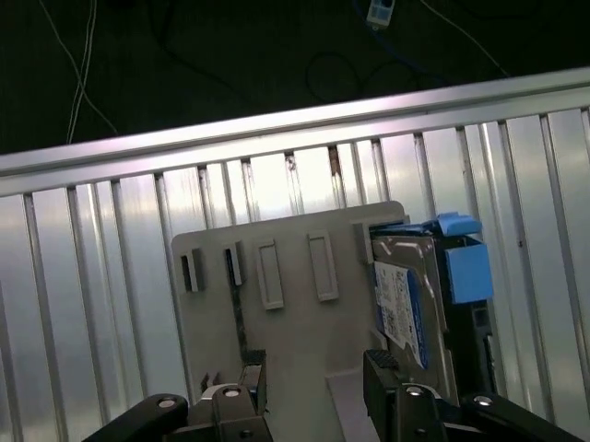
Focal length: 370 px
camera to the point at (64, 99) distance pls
116.0 cm
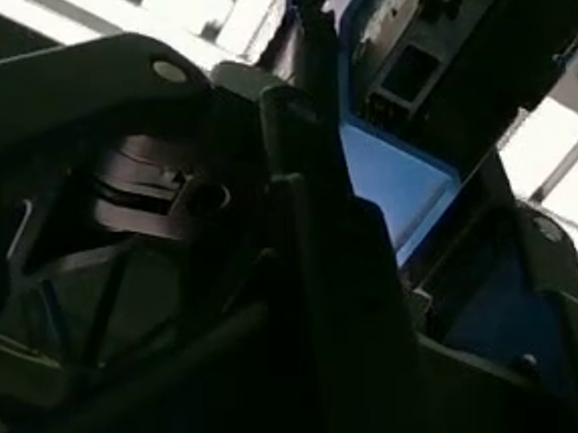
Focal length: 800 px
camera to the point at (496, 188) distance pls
13.2 cm
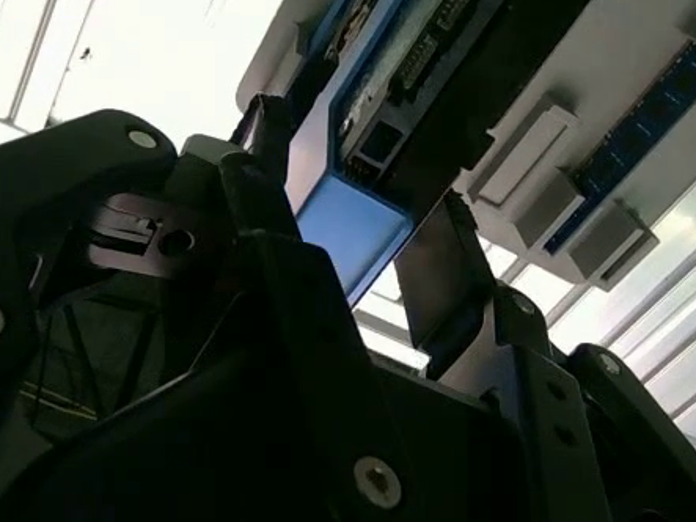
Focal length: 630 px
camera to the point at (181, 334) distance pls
10.2 cm
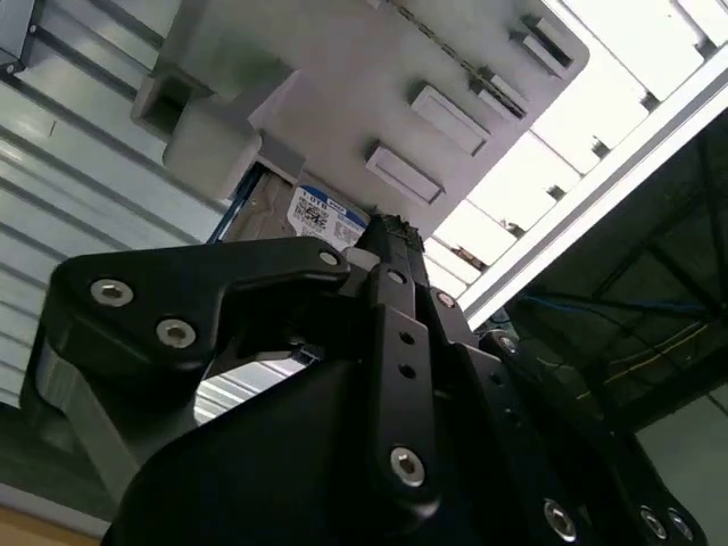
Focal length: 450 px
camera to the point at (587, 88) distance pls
29.0 cm
